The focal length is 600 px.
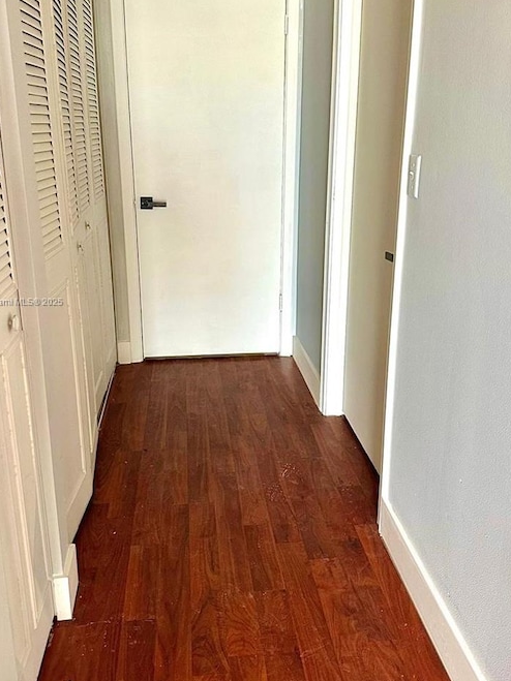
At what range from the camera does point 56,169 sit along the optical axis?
5.82 feet

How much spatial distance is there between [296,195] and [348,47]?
102 centimetres

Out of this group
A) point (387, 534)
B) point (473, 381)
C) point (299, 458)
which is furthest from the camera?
point (299, 458)

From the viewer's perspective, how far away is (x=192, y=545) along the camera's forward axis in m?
1.99

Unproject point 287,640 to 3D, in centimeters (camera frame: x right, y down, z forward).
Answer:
(8, 79, 164)

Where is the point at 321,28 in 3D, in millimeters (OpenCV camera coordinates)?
(298, -1417, 2615)

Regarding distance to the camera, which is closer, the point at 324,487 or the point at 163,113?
the point at 324,487

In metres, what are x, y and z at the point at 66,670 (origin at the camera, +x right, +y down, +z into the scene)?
(-0.47, 0.82, 1.55)

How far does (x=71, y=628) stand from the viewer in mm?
1670

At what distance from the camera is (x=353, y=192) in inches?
97.9

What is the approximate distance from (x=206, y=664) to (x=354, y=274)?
1.57 meters

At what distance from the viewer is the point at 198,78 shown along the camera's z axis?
3002 mm

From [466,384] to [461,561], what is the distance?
16.8 inches

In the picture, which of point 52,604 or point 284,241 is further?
point 284,241

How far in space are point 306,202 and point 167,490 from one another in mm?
1615

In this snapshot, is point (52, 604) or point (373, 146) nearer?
point (52, 604)

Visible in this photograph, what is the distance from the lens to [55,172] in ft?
5.78

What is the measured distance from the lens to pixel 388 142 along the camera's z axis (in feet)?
6.76

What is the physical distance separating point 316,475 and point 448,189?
4.33 feet

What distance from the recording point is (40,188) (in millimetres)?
1608

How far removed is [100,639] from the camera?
1.64 metres

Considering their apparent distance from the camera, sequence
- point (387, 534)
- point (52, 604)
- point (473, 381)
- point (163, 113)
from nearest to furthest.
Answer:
point (473, 381) < point (52, 604) < point (387, 534) < point (163, 113)

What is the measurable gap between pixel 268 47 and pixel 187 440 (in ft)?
6.63
